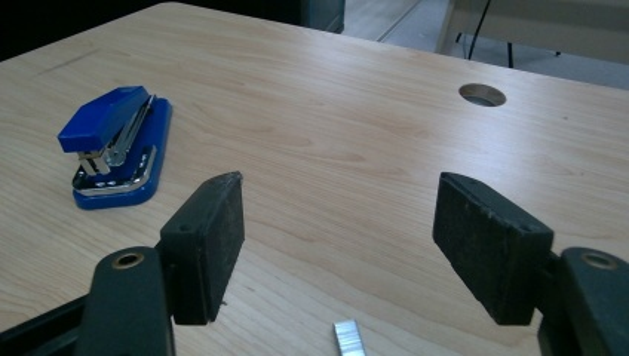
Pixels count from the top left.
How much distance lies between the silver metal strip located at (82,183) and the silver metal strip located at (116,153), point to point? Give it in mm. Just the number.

33

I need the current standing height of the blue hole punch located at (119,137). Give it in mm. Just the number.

59

